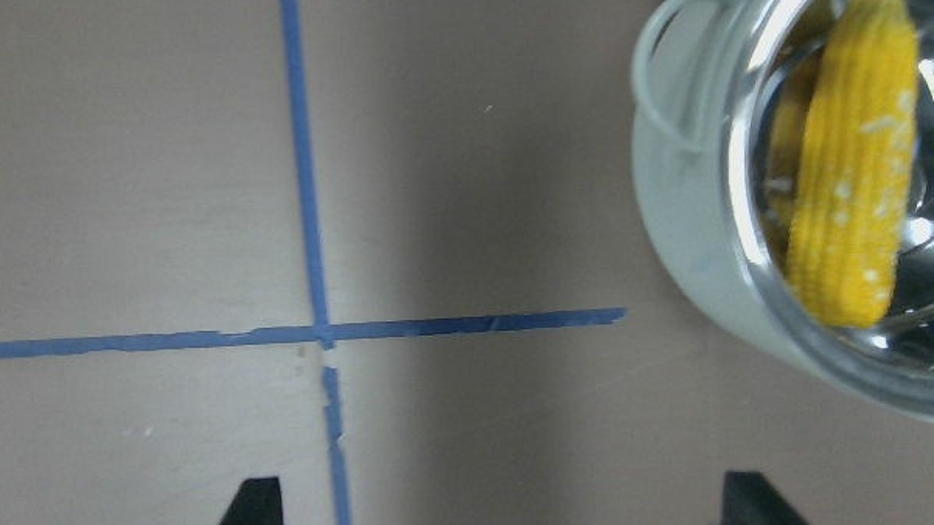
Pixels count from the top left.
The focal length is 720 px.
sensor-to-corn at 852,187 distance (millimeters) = 336
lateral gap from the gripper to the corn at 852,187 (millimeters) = right: 178
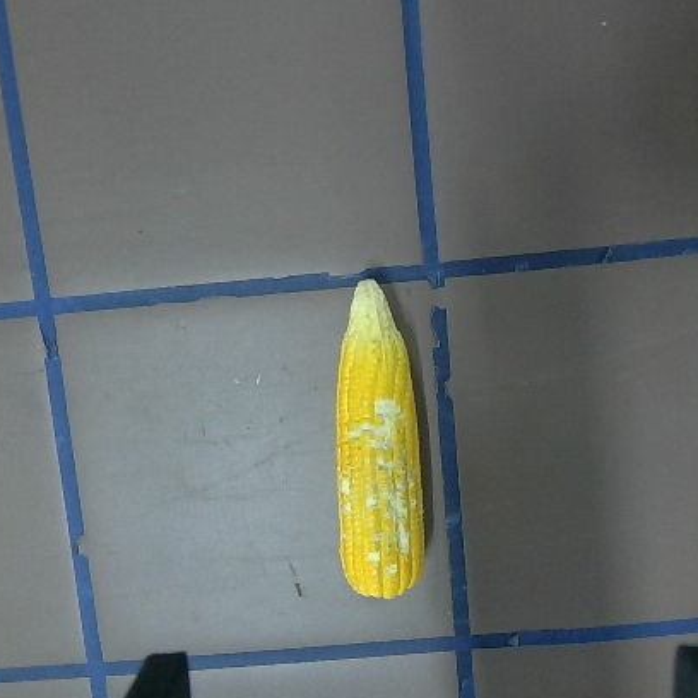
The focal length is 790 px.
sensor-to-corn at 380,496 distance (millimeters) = 437
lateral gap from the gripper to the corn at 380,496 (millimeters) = left: 5
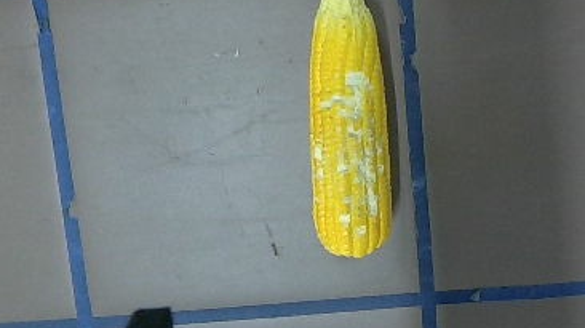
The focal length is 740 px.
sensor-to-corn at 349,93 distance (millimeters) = 435
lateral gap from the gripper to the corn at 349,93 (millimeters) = left: 7
